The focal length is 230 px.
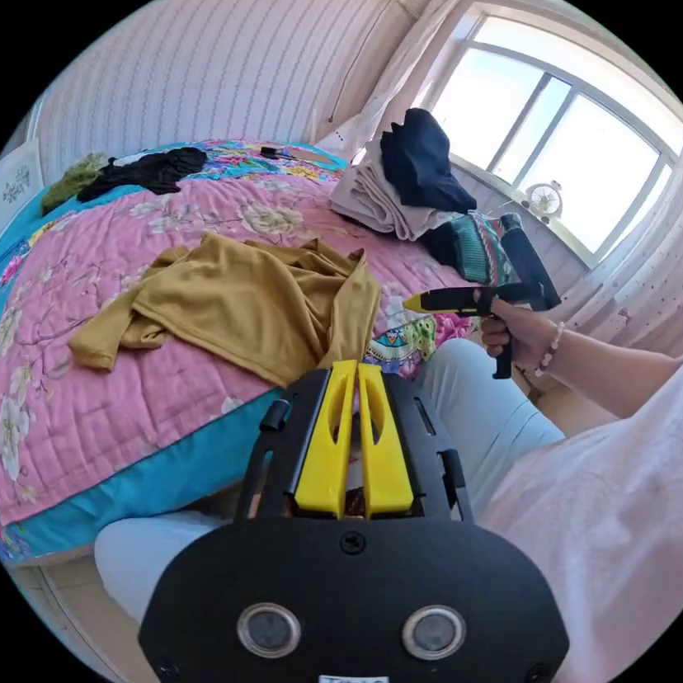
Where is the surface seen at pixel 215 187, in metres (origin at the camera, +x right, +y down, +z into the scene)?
(-0.436, -0.527, 0.637)

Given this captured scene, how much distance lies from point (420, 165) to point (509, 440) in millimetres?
681

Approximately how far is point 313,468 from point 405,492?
30 mm

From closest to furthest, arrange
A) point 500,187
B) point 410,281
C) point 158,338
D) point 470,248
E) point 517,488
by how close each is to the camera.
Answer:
point 517,488 → point 158,338 → point 410,281 → point 470,248 → point 500,187

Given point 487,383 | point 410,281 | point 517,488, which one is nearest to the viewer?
point 517,488

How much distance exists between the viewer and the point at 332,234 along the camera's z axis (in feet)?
2.00

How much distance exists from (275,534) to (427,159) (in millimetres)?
805

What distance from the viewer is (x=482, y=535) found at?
3.8cm

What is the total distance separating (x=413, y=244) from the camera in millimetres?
747

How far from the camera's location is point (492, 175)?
4.495ft

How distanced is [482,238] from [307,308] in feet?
2.49

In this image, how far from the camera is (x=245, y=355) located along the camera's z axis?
31.4 centimetres

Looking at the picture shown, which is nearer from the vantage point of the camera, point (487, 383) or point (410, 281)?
point (487, 383)

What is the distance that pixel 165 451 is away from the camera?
0.722 feet

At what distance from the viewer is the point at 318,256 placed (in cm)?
46.6

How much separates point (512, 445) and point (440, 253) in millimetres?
683

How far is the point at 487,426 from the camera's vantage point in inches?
12.34

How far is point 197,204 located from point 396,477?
0.80 meters

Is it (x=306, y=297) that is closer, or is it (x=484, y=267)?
(x=306, y=297)

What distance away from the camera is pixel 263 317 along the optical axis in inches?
13.99

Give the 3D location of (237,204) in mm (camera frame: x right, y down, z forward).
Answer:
(-317, -413, 603)

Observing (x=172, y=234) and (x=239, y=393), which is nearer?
(x=239, y=393)

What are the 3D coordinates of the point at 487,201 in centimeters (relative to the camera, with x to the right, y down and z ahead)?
(107.9, -110.0, 138.0)
